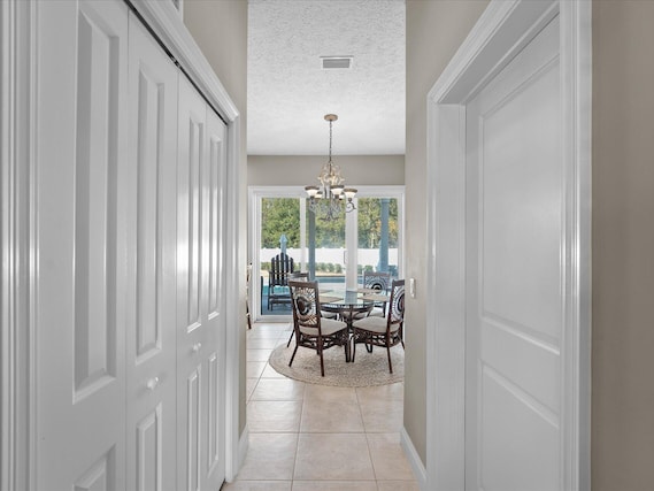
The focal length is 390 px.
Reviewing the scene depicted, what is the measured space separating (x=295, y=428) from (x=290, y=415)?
0.74 ft

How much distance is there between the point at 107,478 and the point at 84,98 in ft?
3.20

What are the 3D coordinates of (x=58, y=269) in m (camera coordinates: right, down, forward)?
(-0.55, 0.05, 0.79)

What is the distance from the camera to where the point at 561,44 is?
35.3 inches

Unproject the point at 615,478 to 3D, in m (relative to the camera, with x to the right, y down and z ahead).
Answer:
(0.58, 0.47, 0.77)

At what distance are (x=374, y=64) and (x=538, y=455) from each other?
10.5ft

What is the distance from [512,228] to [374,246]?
5.38 meters

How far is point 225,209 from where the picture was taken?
2108 millimetres

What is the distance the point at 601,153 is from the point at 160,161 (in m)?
1.25

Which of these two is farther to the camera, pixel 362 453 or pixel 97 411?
pixel 362 453

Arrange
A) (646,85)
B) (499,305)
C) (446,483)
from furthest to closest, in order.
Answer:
(446,483) > (499,305) > (646,85)

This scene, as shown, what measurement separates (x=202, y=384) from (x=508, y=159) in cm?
163

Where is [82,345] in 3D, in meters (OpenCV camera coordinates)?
(-0.57, 0.23, 0.91)

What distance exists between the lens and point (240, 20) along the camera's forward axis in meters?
2.34

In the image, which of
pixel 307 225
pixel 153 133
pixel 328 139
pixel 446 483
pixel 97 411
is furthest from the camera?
pixel 307 225

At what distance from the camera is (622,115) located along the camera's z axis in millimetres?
745

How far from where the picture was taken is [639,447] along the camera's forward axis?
0.71 m

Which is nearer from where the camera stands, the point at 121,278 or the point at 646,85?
the point at 646,85

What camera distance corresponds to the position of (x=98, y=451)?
0.96m

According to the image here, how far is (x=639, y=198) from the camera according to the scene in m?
0.71

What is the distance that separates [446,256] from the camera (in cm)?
182

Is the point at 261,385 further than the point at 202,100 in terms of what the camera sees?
Yes

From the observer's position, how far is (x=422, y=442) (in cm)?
209
